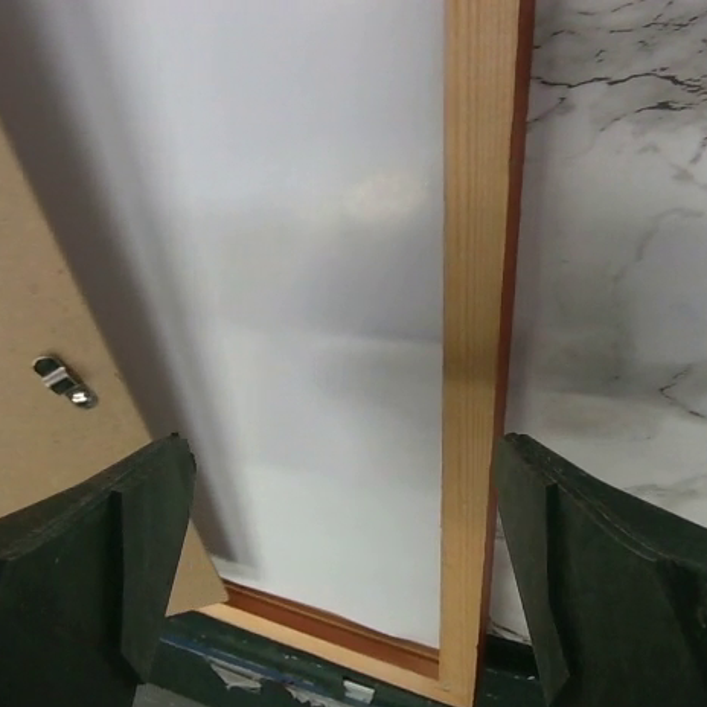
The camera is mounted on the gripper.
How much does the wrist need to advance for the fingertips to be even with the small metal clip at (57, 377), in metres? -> The small metal clip at (57, 377) lies ahead of the gripper tips, along the gripper axis, by 0.037 metres.
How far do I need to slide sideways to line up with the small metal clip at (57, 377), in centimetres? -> The left-right offset of the small metal clip at (57, 377) with respect to the end effector is 9.0 centimetres to the left.
